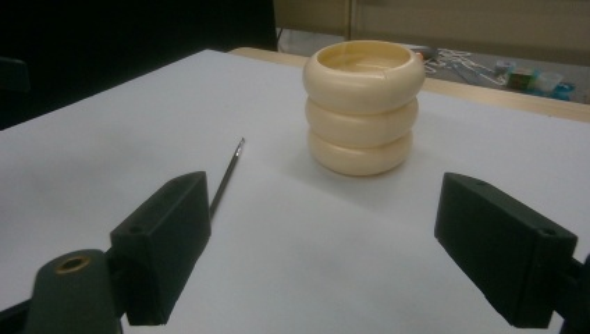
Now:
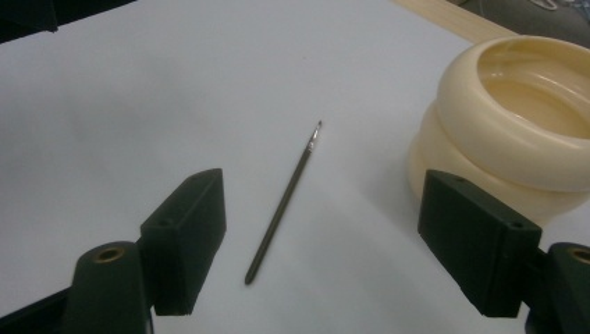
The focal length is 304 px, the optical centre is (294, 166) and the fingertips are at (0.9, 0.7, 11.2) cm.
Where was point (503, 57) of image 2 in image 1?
[343, 58]
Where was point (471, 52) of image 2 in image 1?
[313, 55]
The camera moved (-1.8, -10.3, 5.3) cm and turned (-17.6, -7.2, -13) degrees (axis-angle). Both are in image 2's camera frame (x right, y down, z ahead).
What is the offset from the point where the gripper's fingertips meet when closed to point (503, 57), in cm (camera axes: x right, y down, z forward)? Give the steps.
Same point in image 1: (343, 58)
Lens distortion: small
With the camera's turn undone = (343, 58) rotated by (17.6, 7.2, 13) degrees = (436, -47)
Shift in y = -47 - 57 = -104 px
Pixels from centre = -47 - 166 = -213 px
Depth = (focal length * move down - pixels from centre * move ahead) / shift = (304 * (-10.3) - (-213) * 5.3) / (-104) = (-3131.2 - (-1128.9)) / (-104) = -2002.3 / (-104) = 19.3 cm
Right of the camera: about 13.4 cm
Down from the camera: about -7.0 cm
From the fingertips = (right, down, depth) - fingertips = (13.4, -7.0, 19.3) - (0.9, 0.7, 11.2) = (12.5, -7.7, 8.1) cm
If I closed now, would that point be between the fingertips? no
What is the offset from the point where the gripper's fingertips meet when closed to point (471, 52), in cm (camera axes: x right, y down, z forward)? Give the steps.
Same point in image 1: (313, 55)
Lens distortion: small
With the camera's turn undone = (313, 55) rotated by (17.6, 7.2, 13) degrees = (401, -58)
Shift in y = -58 - 52 = -110 px
Pixels from centre = -58 - 166 = -224 px
Depth = (focal length * move down - pixels from centre * move ahead) / shift = (304 * (-10.3) - (-224) * 5.3) / (-110) = (-3131.2 - (-1187.2)) / (-110) = -1944 / (-110) = 17.7 cm
Right of the camera = (x - centre x) * depth / focal length = (471 - 294) * 17.7 / 304 = 10.3 cm
Down from the camera = (y - centre y) * depth / focal length = (52 - 166) * 17.7 / 304 = -6.6 cm
From the fingertips = (right, down, depth) - fingertips = (10.3, -6.6, 17.7) - (0.9, 0.7, 11.2) = (9.4, -7.3, 6.5) cm
If I closed now, would that point be between the fingertips? no
